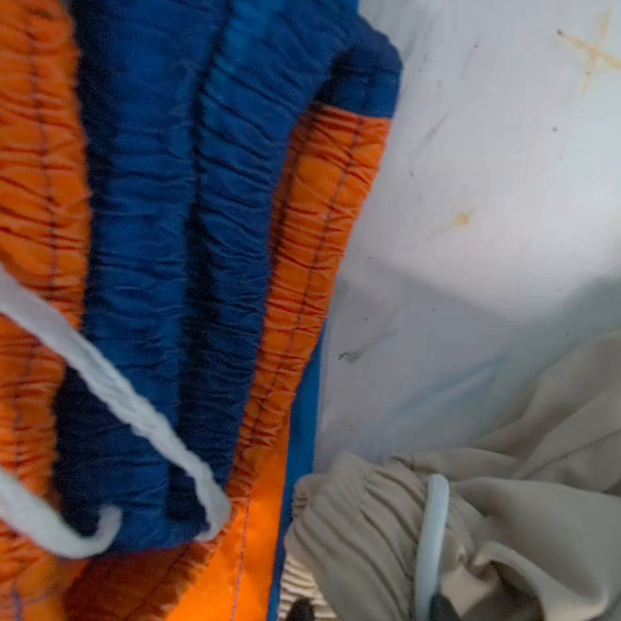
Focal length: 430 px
**Question:** lateral/vertical alignment correction for the white drawstring near [3, 494]
A. 66 mm left and 33 mm up
B. 66 mm right and 33 mm up
C. 66 mm right and 33 mm down
D. 66 mm left and 33 mm down
**Answer:** A. 66 mm left and 33 mm up

**Question:** Along the viewing direction, how far away is the white drawstring near [3, 494]?
A. 39 mm
B. 78 mm
C. 155 mm
D. 20 mm
**Answer:** B. 78 mm

